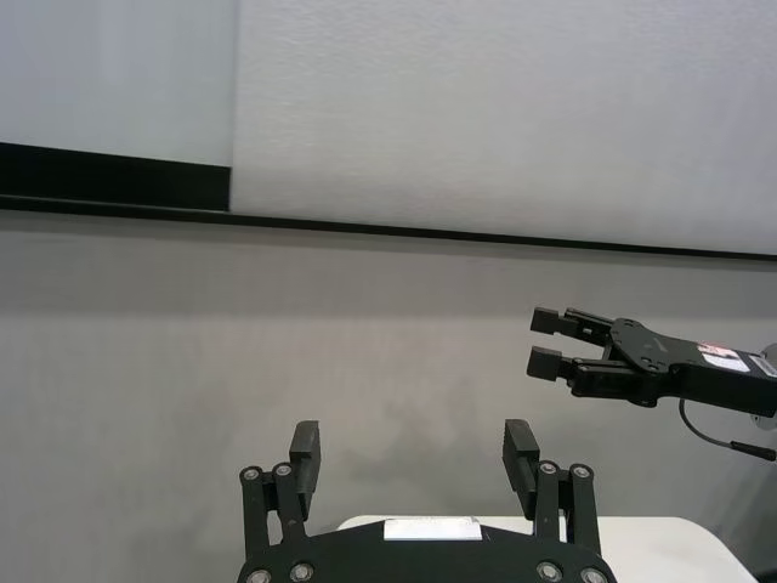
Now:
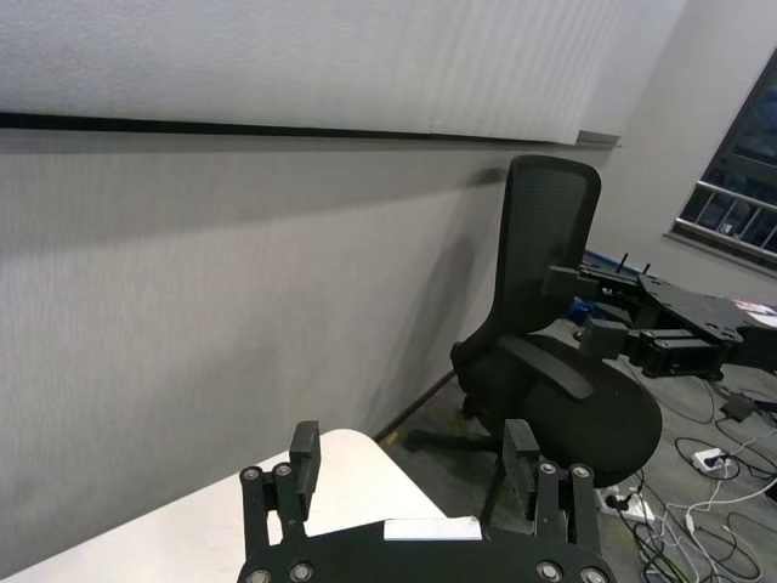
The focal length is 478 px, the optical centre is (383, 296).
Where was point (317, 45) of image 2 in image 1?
[405, 146]
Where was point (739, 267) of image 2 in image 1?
out of view
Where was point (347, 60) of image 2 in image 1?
[433, 155]
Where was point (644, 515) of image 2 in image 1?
out of view
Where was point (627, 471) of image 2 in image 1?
out of view
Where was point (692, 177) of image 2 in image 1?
out of view
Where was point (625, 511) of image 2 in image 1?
out of view
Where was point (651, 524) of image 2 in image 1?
out of view
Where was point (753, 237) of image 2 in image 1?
out of view
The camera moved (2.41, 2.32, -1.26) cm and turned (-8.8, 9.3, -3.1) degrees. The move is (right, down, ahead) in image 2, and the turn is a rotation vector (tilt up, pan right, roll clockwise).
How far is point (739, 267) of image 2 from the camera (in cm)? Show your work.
Same point in image 1: out of view, so can't triangulate
Estimated depth ≈ 238.9 cm
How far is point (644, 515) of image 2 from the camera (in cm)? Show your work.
Same point in image 1: out of view, so can't triangulate
Estimated depth ≈ 143.8 cm
